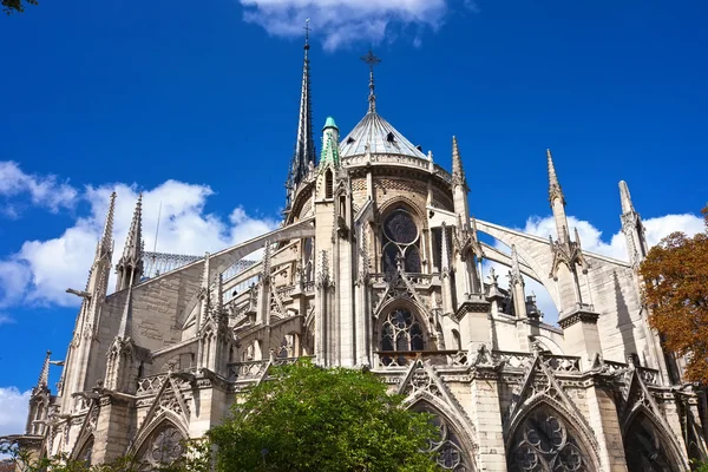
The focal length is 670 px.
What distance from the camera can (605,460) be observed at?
1920 centimetres

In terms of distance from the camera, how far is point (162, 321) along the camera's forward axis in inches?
1052

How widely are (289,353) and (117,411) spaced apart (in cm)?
869

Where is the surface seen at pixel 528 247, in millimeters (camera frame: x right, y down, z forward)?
(7625, 491, 29547)

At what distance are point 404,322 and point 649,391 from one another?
1005 cm

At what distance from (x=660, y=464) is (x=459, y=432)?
22.1 ft

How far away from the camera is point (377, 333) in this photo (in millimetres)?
27047

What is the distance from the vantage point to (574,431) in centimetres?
2002

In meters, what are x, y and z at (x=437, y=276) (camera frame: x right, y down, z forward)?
(3.63, 1.77, 29.39)

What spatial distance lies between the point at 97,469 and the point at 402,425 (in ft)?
23.7

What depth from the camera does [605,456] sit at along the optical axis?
19.2 m

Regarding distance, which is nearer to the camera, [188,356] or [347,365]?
[347,365]

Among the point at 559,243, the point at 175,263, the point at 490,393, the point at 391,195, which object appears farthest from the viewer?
the point at 175,263

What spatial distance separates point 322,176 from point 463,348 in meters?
11.1

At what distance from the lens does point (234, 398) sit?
20.7 meters

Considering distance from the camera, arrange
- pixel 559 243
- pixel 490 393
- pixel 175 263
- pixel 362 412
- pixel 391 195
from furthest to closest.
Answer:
pixel 175 263, pixel 391 195, pixel 559 243, pixel 490 393, pixel 362 412

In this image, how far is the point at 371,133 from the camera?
40844 mm

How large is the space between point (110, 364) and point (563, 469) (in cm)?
1437

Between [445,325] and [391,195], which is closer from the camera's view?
[445,325]

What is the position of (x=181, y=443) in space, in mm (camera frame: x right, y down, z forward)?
(-4465, 5349, 17422)

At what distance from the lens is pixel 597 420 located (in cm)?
1988

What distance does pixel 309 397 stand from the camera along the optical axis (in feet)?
52.7
